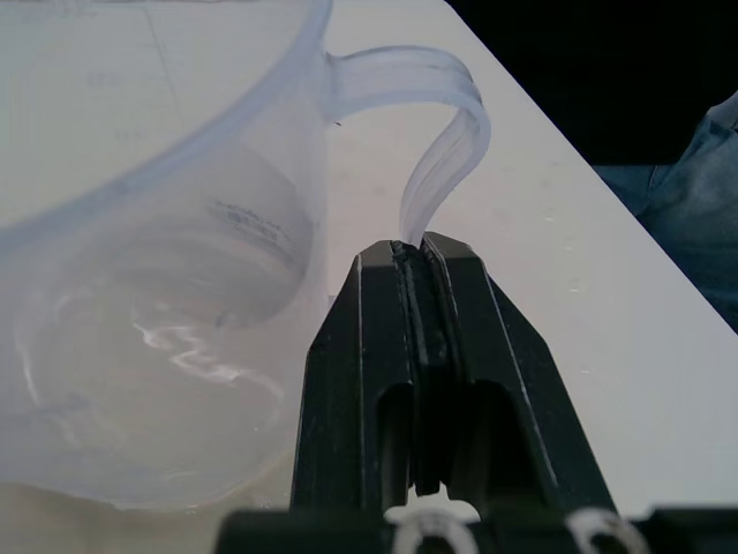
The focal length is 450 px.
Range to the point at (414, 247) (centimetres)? 8 cm
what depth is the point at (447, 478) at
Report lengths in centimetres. 7 cm
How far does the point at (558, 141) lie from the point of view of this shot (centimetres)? 25 cm
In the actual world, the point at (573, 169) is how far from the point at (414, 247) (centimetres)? 19 cm
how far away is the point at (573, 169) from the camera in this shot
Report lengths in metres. 0.23 m
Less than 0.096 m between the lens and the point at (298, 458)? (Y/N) Y
